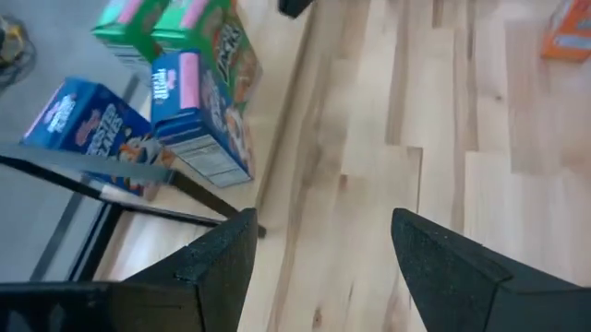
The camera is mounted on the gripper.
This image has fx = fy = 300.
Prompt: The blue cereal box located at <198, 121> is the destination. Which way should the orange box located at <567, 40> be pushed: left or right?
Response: Left

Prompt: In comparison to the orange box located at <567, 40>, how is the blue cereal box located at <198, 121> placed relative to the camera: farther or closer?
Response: Closer

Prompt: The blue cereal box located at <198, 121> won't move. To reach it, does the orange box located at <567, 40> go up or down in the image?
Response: Down

